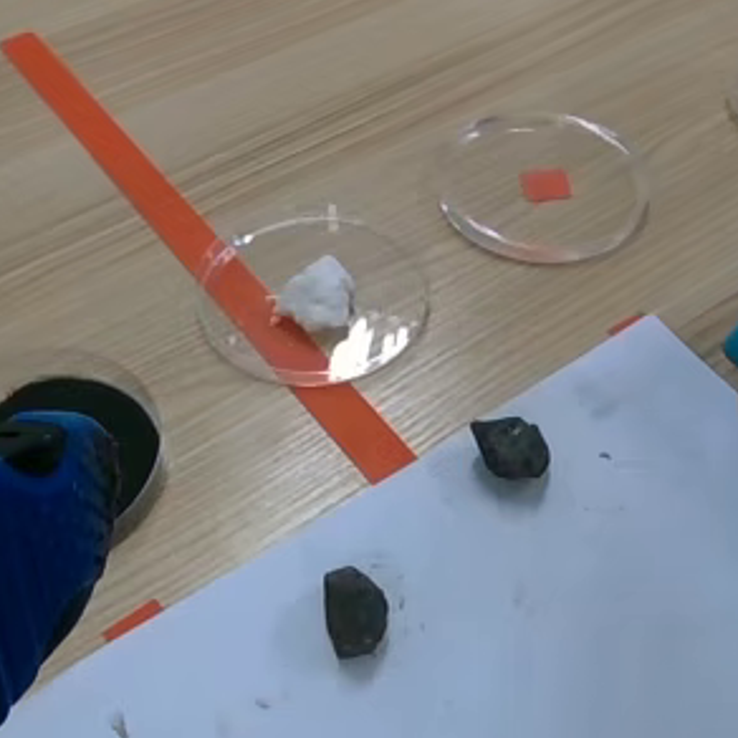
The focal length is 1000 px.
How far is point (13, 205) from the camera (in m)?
0.42
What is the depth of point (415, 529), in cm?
33.5
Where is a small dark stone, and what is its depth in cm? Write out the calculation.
Pixel: (357, 607)
Edge pixels: (351, 566), (362, 656)
Apparent size = sqrt((362 - 351)**2 + (656 - 566)**2) = 91 px
Actual size ~ 2.7 cm
Depth = focal length * actual size / apparent size = 1000 * 2.7 / 91 = 29.7 cm
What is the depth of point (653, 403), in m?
0.37
